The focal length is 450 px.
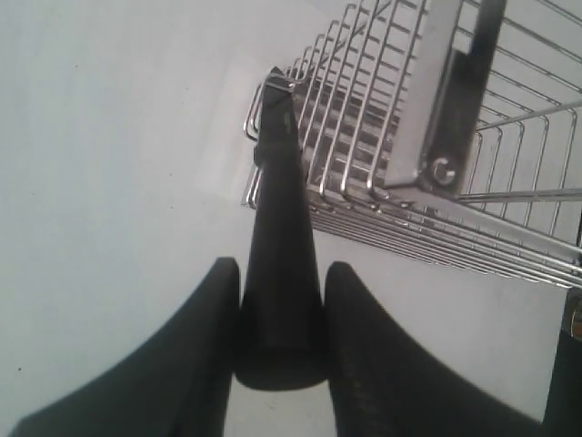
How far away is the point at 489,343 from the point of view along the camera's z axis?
366mm

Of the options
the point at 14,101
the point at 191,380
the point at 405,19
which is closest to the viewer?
the point at 191,380

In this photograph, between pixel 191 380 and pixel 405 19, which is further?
pixel 405 19

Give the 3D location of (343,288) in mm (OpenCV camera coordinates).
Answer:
(12, 20, 100)

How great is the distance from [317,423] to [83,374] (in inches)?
6.07

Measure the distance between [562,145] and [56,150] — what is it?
41.9 centimetres

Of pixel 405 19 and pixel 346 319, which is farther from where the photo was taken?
pixel 405 19

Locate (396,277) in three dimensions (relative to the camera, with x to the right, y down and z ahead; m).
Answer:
(0.080, 0.061, 0.338)

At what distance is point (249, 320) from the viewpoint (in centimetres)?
9.1

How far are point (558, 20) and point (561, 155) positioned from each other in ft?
0.424

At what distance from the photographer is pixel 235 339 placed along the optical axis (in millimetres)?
83

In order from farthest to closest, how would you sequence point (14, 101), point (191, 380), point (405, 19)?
point (405, 19), point (14, 101), point (191, 380)

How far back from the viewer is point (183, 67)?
293 mm

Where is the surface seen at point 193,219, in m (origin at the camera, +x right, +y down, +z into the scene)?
(-0.062, 0.015, 0.288)

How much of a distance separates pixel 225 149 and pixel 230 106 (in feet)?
0.097

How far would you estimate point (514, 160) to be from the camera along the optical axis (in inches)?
15.64

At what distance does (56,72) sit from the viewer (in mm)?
266

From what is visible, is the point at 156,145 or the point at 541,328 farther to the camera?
the point at 541,328

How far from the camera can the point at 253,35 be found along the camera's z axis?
313mm

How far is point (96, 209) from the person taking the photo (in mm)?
268

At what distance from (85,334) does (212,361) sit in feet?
0.713

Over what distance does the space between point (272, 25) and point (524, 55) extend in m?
0.244

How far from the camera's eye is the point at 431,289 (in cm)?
35.1
